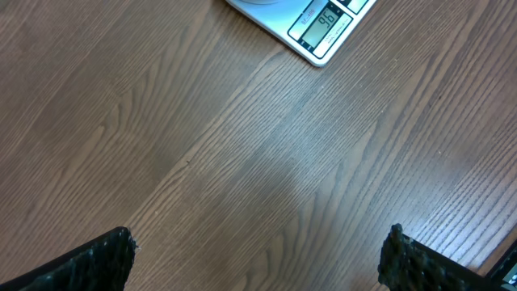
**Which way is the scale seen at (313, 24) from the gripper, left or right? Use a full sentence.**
Relative to the end effector, the scale seen at (313, 24) falls on the right.

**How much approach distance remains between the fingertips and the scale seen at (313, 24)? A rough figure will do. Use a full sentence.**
In the pointing direction, the distance still to close between the jaws and the scale seen at (313, 24) is 0.29 m.

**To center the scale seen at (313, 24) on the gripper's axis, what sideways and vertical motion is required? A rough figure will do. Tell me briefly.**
Shift 0.07 m right and 0.06 m up.

